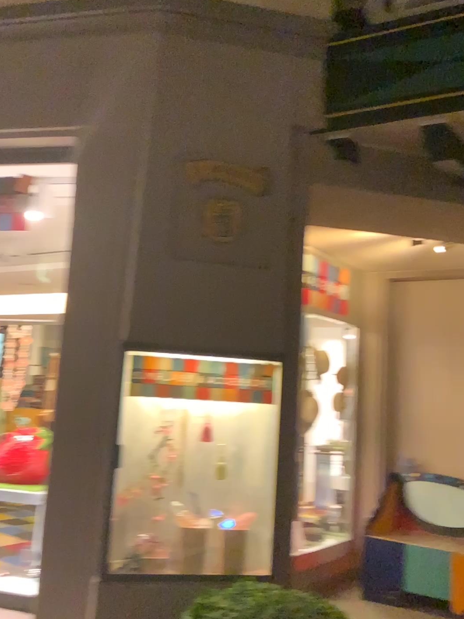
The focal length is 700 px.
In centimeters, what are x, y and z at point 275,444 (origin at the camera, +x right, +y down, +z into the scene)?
(20, 60, 318)

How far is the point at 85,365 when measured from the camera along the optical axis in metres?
3.17

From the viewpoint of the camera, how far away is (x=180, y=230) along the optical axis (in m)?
3.19

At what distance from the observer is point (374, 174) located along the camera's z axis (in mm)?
3558

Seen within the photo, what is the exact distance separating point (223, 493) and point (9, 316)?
1.74 m

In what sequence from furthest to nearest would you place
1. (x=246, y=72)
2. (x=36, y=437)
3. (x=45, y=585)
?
(x=36, y=437), (x=246, y=72), (x=45, y=585)

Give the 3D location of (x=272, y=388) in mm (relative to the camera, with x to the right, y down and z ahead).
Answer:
(182, 353, 3163)

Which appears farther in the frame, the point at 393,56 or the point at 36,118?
the point at 36,118

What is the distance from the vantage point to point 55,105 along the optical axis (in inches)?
134

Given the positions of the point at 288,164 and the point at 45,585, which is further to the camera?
the point at 288,164

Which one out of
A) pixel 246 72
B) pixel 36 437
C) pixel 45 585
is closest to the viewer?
pixel 45 585

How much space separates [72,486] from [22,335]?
126 centimetres

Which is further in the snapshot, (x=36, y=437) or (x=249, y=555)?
(x=36, y=437)

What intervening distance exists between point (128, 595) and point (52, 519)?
50 centimetres

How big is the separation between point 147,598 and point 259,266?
1.49 meters

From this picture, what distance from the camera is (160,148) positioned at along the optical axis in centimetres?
321

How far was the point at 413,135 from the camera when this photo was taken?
132 inches

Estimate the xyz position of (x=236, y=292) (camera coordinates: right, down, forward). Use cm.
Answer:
(2, -8, 320)

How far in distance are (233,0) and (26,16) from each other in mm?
1045

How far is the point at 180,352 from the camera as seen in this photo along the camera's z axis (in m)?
3.08

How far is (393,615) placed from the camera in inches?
186

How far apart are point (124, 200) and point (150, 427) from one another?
104cm

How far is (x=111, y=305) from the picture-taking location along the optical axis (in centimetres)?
317
